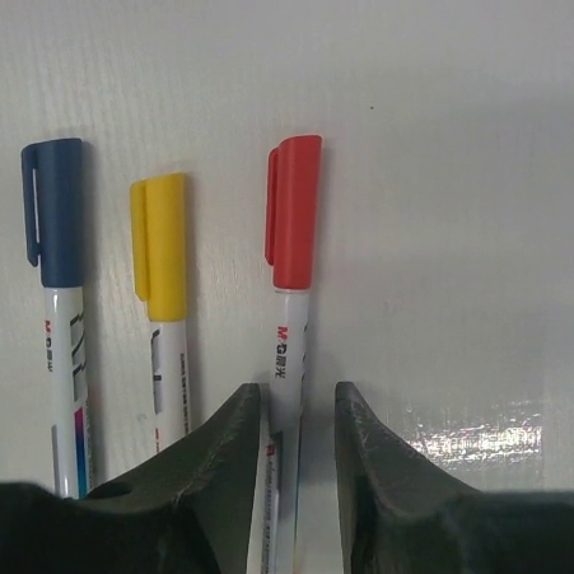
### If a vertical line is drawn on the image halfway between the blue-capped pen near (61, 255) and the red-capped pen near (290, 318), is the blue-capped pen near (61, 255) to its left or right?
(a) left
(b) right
(a)

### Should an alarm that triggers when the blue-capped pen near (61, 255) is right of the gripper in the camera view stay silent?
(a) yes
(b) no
(a)

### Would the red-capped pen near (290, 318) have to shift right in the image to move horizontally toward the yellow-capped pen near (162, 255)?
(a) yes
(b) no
(b)

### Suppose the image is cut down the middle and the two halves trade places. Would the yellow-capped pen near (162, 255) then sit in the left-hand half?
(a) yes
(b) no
(b)

